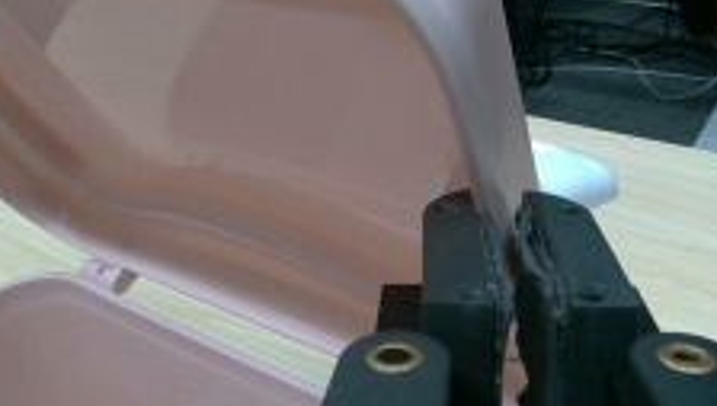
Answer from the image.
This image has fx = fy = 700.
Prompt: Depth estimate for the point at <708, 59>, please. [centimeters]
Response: roughly 190.4cm

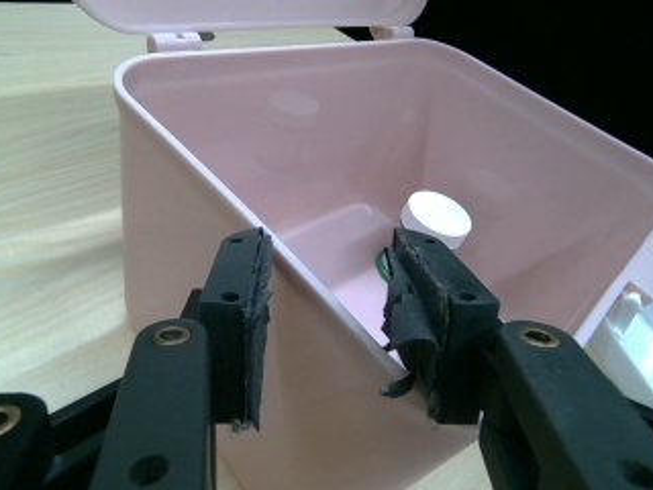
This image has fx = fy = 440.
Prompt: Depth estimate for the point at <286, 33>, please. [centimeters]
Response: roughly 58.5cm

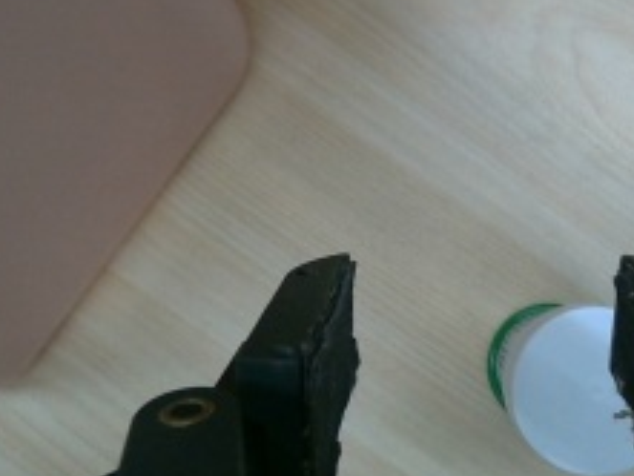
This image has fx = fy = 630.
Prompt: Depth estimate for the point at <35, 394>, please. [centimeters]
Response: roughly 21.4cm

